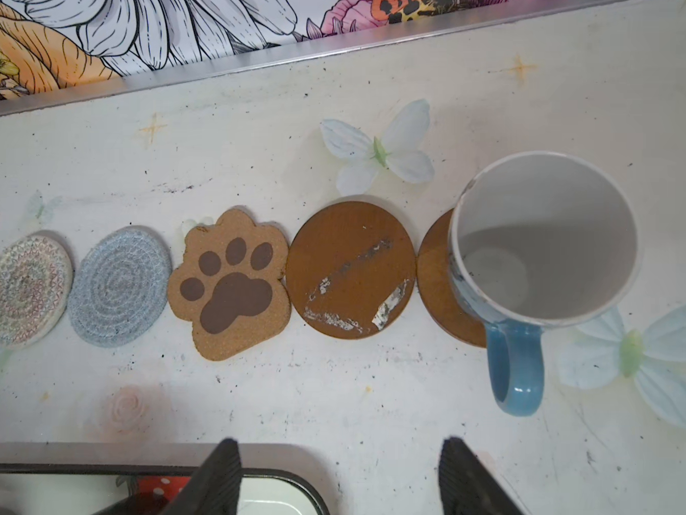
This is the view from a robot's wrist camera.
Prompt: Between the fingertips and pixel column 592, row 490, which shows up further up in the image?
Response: The fingertips are further up in the image.

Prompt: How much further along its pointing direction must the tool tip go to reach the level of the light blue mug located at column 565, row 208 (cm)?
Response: Roughly 11.7 cm ahead of the tips.

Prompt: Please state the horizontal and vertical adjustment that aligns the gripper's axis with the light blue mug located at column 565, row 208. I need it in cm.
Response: It's 12.6 cm right and 2.7 cm up in the gripper's frame.

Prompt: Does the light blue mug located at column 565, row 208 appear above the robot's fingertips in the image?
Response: Yes.

